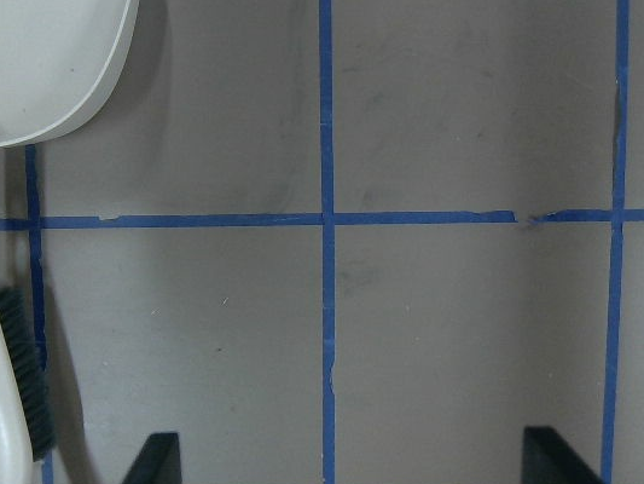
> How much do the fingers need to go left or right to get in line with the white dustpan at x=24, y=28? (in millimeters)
The TCP must translate sideways to align with the white dustpan at x=24, y=28, by 242 millimeters left.
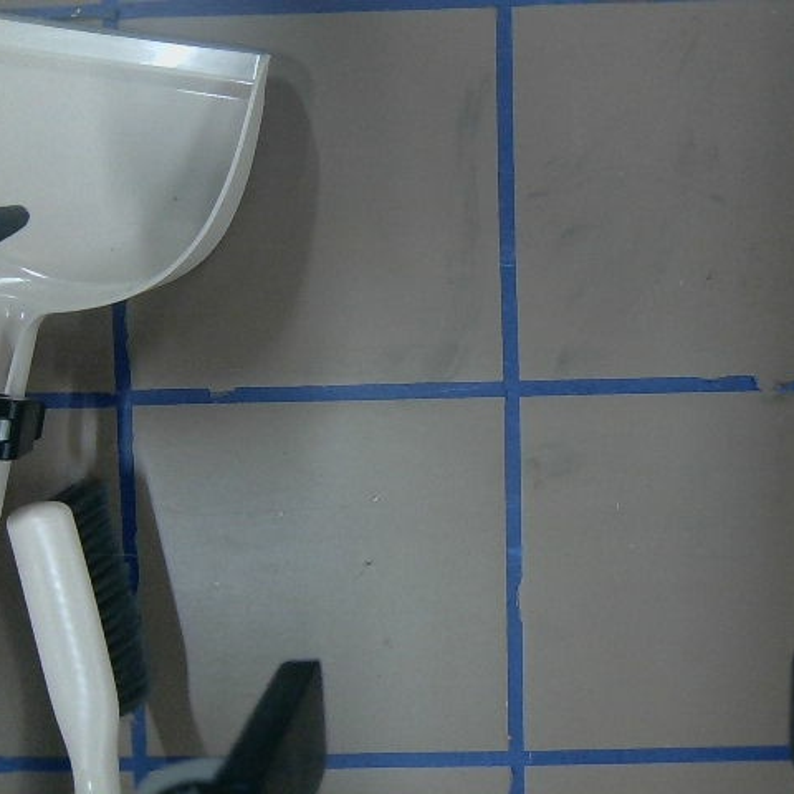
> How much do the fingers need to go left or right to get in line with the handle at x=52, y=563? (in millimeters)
The TCP must translate sideways to align with the handle at x=52, y=563, by 264 millimeters left.
